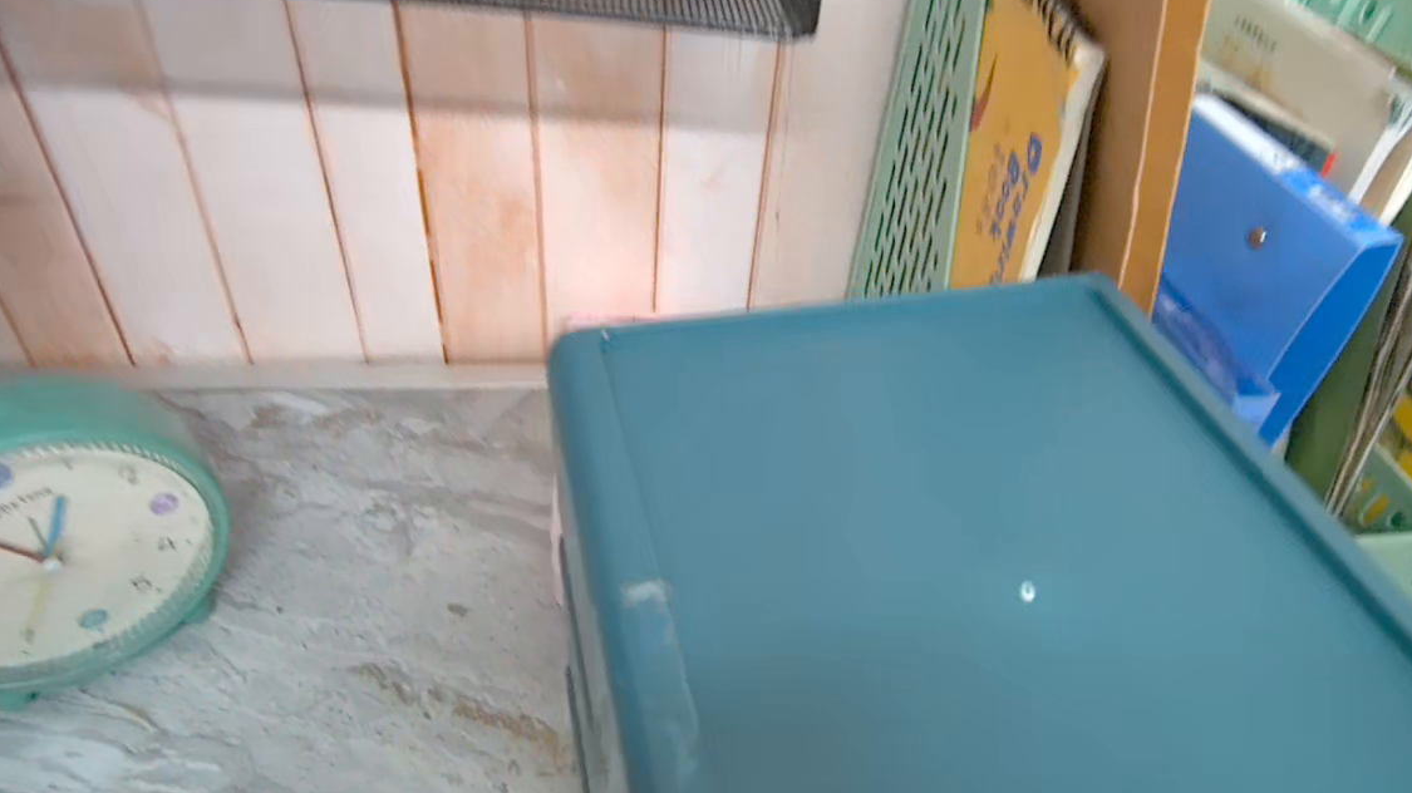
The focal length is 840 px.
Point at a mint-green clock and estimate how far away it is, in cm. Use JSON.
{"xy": [26, 522], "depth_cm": 32.3}
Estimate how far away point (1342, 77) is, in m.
0.35
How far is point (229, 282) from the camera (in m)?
0.50
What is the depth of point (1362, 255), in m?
0.33
